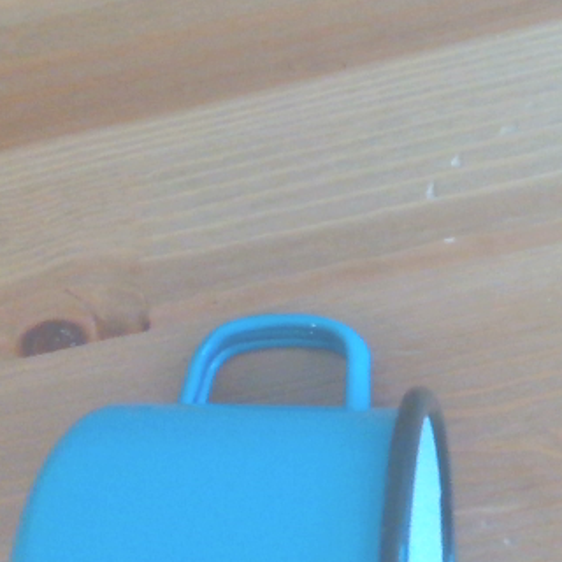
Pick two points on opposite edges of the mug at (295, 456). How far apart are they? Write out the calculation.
True size ≈ 9.0 cm
Edge pixels: (50, 456), (448, 456)
Apparent size = 448 − 50 = 398 px
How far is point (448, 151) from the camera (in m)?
0.286
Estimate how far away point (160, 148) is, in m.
0.294
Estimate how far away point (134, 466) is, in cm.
21.7
